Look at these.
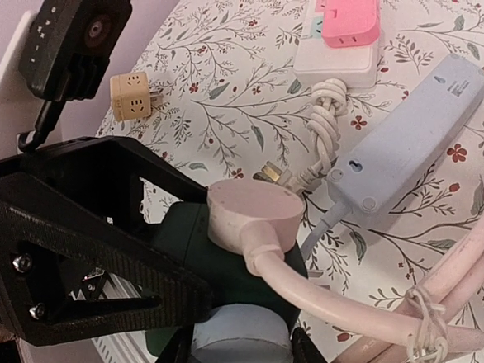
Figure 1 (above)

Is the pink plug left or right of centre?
right
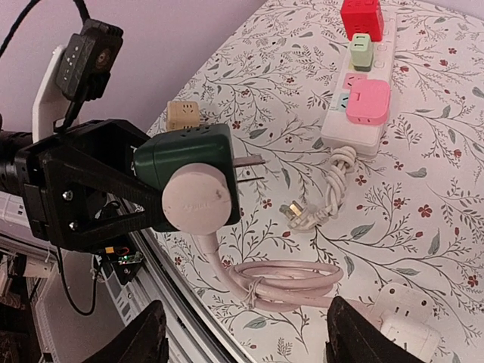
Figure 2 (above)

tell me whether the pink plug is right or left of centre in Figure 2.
right
